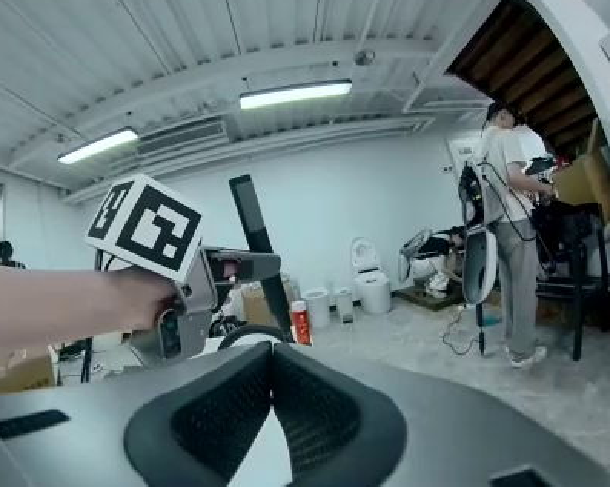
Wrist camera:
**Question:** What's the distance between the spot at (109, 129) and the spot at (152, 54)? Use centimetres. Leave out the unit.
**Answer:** 163

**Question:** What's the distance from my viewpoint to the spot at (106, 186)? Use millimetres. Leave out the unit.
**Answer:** 3385

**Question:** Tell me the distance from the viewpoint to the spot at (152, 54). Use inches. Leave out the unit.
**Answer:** 69

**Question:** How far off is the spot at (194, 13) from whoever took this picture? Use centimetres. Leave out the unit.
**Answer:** 147

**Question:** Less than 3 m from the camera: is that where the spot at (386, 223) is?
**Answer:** No.

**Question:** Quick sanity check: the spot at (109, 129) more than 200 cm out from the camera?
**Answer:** Yes.

